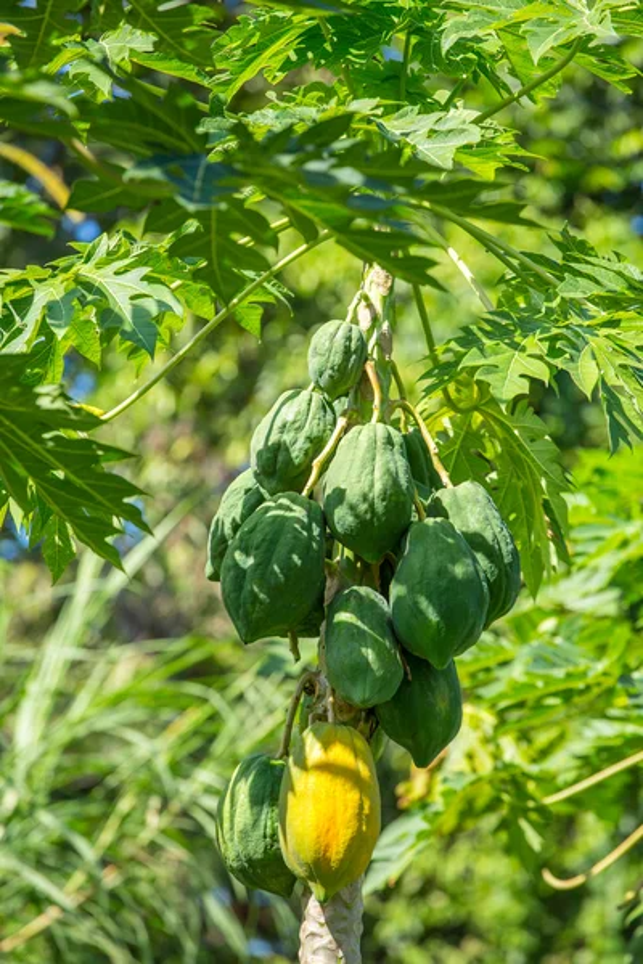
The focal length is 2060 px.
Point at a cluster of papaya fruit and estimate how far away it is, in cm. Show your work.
Location: (351, 592)
Opposite edges: (322, 900), (380, 331)
Size in pixels = √((380 - 322)² + (900 - 331)²) = 572 px
Actual size ≈ 57.4 cm
Distance from the camera = focal length · actual size / size in pixels = 2060 · 57.4 / 572 = 206.7 cm
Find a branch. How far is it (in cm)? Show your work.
Location: (212, 325)
Opposite edges: (102, 420), (328, 232)
Size in pixels = √((328 - 102)² + (420 - 232)²) = 294 px
Actual size ≈ 32.1 cm
Distance from the camera = focal length · actual size / size in pixels = 2060 · 32.1 / 294 = 224.9 cm
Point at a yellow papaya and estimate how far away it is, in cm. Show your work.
Location: (328, 807)
Opposite edges: (323, 902), (331, 723)
Size in pixels = √((331 - 323)² + (902 - 723)²) = 179 px
Actual size ≈ 17.3 cm
Distance from the camera = focal length · actual size / size in pixels = 2060 · 17.3 / 179 = 199.1 cm
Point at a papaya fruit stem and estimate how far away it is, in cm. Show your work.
Location: (293, 712)
Opposite edges: (278, 759), (309, 670)
Size in pixels = √((309 - 278)² + (759 - 670)²) = 94 px
Actual size ≈ 9.7 cm
Distance from the camera = focal length · actual size / size in pixels = 2060 · 9.7 / 94 = 212.6 cm
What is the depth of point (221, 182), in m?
1.77
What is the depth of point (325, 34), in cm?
232.1
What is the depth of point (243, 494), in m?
2.23
